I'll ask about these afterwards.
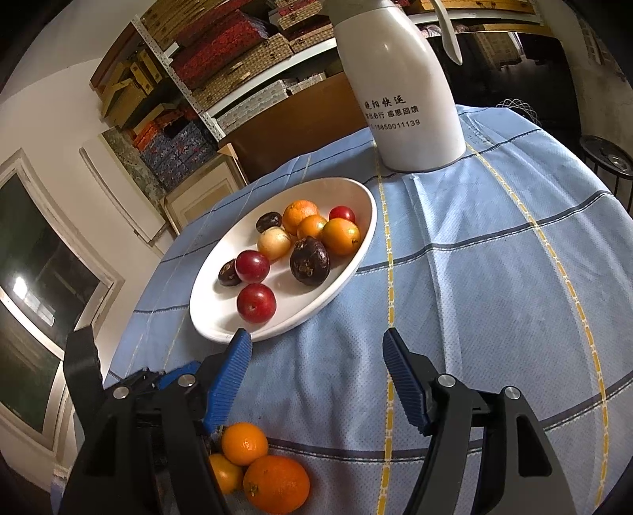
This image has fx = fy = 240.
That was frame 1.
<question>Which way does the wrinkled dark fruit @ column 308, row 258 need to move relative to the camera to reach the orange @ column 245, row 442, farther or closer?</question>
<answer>closer</answer>
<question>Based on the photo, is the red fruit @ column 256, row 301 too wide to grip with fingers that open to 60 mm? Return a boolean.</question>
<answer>False</answer>
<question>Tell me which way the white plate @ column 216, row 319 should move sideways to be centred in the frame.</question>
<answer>right</answer>
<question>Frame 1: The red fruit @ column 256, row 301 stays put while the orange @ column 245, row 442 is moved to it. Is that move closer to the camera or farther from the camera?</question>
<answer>farther</answer>
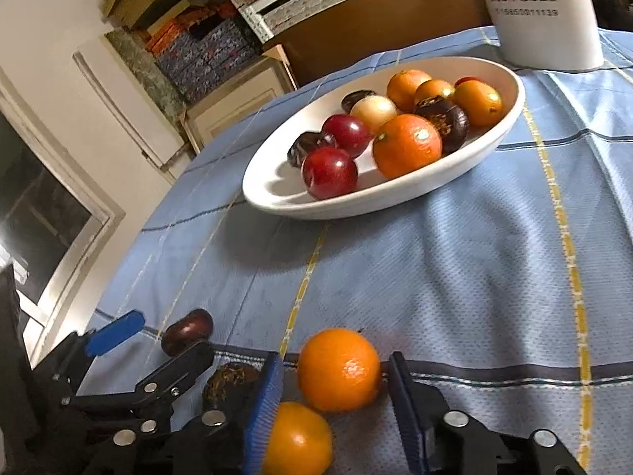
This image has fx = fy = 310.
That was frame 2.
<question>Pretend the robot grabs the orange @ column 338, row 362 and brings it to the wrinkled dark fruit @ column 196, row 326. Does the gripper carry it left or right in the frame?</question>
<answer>left</answer>
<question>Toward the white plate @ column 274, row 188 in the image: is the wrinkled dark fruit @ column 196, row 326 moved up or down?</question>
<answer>up</answer>
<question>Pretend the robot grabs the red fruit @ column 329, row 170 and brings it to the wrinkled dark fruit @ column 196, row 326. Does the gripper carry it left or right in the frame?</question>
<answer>left</answer>
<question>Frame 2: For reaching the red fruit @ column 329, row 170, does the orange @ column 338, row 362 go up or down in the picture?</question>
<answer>up</answer>
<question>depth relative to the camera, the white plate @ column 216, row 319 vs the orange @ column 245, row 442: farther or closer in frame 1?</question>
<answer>farther</answer>
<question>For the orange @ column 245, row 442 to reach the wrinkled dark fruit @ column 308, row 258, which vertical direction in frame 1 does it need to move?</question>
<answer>up</answer>
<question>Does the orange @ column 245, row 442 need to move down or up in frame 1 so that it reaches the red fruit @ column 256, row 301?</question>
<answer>up</answer>
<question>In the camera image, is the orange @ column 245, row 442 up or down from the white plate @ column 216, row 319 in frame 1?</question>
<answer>down</answer>
